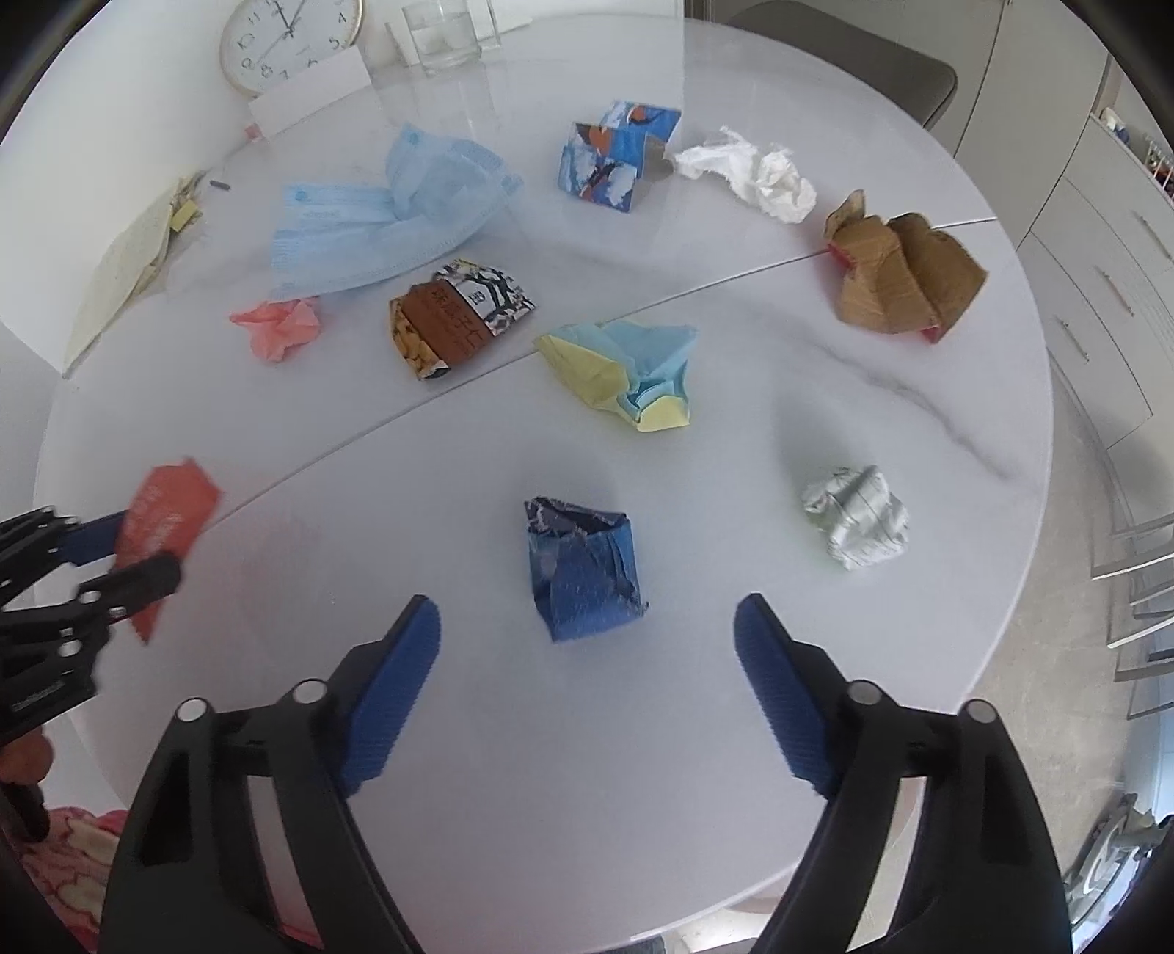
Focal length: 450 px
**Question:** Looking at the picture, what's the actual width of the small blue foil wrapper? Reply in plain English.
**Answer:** My estimate is 3.5 centimetres.

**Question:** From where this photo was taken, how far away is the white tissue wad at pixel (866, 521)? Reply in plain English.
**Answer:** 13.1 centimetres from the camera.

